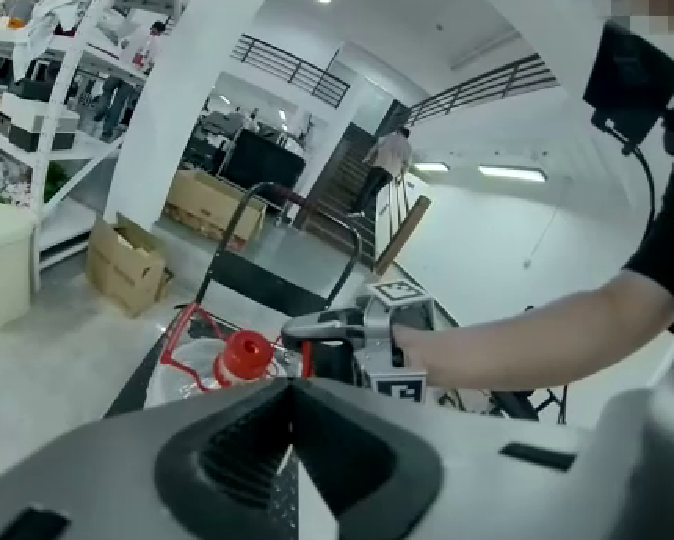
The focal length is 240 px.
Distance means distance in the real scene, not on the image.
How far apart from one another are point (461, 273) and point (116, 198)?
14.034 feet

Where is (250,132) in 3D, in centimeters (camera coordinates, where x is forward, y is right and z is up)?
(216.4, -87.4, 146.2)

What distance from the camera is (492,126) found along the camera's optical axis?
2561mm

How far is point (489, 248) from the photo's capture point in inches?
135.85

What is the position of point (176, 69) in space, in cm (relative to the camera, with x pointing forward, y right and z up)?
(70.3, -67.5, 90.9)

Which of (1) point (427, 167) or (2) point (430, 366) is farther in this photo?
(1) point (427, 167)

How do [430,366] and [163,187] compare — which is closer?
[430,366]

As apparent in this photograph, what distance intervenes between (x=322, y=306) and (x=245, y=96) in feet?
25.596

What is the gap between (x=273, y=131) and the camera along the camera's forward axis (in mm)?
2705

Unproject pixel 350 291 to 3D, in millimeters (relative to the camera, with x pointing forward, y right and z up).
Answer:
(2135, 121, -189)

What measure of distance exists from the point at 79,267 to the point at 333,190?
3871 millimetres

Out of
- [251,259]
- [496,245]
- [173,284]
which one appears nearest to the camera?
[173,284]

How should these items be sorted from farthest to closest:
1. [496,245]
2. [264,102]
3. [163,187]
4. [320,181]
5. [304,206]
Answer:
[264,102]
[496,245]
[320,181]
[163,187]
[304,206]

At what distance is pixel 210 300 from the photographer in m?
1.302

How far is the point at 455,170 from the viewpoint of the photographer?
4.899 m

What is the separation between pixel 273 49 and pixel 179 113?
265.42 inches

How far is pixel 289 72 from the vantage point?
537.3 centimetres

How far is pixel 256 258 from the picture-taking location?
5.052 feet

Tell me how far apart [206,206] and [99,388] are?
43.83 inches

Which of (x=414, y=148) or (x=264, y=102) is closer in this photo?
(x=414, y=148)

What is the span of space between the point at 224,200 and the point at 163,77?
743 mm

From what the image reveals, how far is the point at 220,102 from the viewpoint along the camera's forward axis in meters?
5.833

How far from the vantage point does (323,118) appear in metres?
5.939
